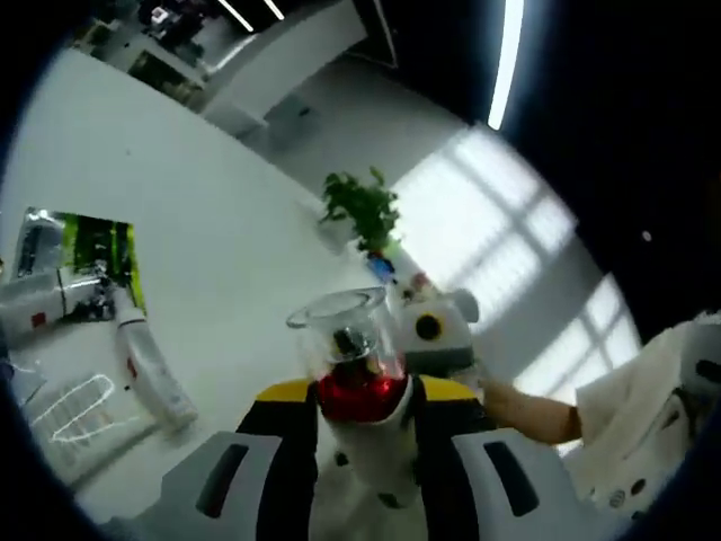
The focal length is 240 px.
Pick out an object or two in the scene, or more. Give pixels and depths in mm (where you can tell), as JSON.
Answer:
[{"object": "green-black sachet", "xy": [99, 250]}, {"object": "white tube", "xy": [152, 372]}, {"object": "potted plant", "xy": [361, 209], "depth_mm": 905}, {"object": "flat clear packet", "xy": [73, 408]}]

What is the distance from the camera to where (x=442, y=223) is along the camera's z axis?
2.364 meters

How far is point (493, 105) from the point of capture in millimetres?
1675

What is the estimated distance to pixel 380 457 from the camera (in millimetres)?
95

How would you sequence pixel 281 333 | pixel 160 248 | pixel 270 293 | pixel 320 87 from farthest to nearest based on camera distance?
pixel 320 87
pixel 270 293
pixel 281 333
pixel 160 248

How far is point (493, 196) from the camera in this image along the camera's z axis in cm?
223.3

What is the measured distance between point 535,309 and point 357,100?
3.326 metres

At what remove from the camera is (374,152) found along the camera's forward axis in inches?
100.69

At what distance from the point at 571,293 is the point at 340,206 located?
2.617 meters

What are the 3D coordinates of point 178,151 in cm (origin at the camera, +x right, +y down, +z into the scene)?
(-42.2, -26.8, 36.7)

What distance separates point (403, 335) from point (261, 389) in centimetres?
15.7

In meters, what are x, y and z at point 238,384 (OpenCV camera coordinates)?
(-0.124, 0.110, 0.191)

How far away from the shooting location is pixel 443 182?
237.4 cm

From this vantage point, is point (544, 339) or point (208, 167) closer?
point (208, 167)

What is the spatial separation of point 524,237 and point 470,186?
2.614ft

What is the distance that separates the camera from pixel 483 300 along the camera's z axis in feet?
7.287

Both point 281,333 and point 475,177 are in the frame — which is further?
point 475,177

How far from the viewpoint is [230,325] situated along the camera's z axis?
9.45 inches
